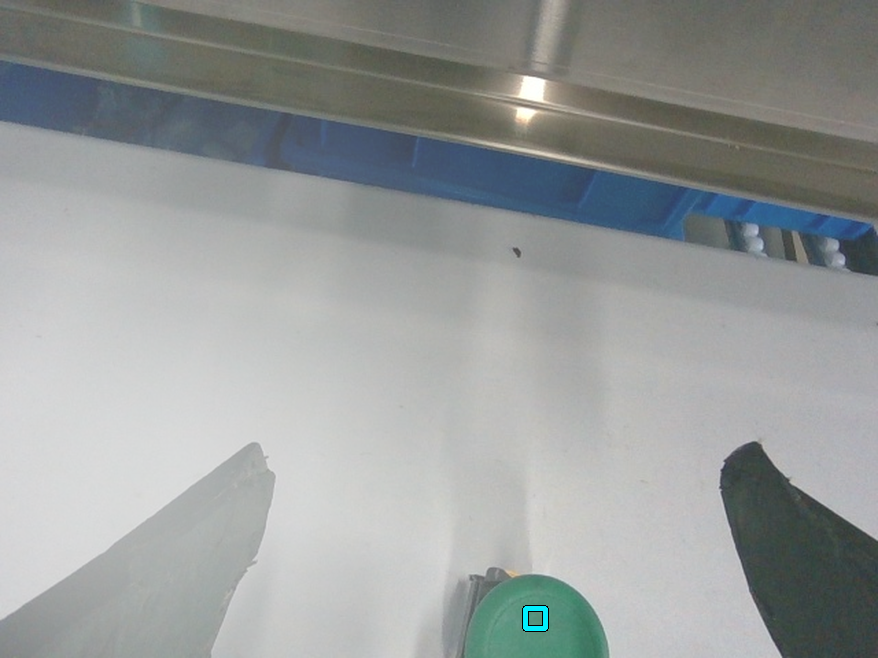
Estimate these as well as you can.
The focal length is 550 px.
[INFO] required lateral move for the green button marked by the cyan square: right
